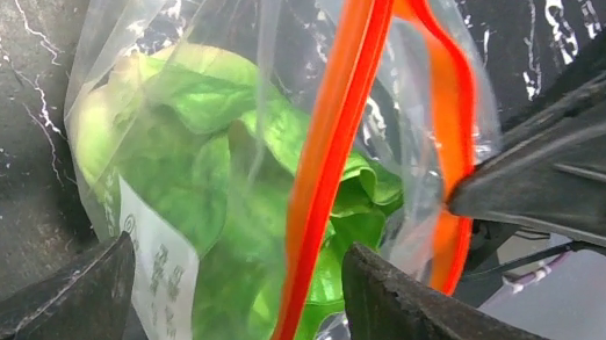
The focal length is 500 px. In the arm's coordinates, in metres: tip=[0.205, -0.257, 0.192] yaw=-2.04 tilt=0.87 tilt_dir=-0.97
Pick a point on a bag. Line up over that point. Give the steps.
Bag: pixel (177, 4)
Where the gripper would land: (94, 179)
Error right in the image ≈ 0.055 m
Error up in the image ≈ 0.108 m
Image right, in the arm's axes = (cos(yaw), sin(yaw)) = (cos(-2.04), sin(-2.04)) = (-0.452, -0.892)
Image up, in the arm's axes = (-sin(yaw), cos(yaw)) = (0.892, -0.452)
Move = error right × image right + error up × image up = 0.055 × (-0.452, -0.892) + 0.108 × (0.892, -0.452) = (0.071, -0.098) m
New position = tip + move = (0.205, -0.257) + (0.071, -0.098) = (0.276, -0.355) m
Length of the move = √(0.071² + (-0.098)²) = 0.121 m
Lined up before moving (within 0.02 m)? 0.121 ≥ 0.02, so no
